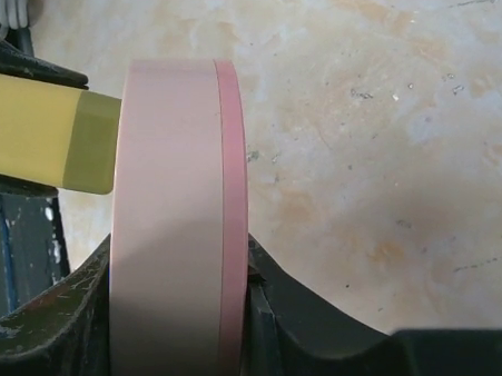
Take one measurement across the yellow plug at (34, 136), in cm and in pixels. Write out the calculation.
Real span: about 2.5 cm
Opposite edges: (26, 179), (44, 83)
Apparent span = sqrt((44 - 26)^2 + (179 - 83)^2) = 98 px
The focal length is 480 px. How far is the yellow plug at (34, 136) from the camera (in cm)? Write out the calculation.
Depth = focal length * real span / apparent span = 480 * 2.5 / 98 = 12.2 cm
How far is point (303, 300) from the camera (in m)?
0.088
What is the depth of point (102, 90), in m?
0.350
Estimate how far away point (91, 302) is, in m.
0.087
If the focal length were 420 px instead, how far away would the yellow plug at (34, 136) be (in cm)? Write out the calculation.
Depth = focal length * real span / apparent span = 420 * 2.5 / 98 = 10.7 cm
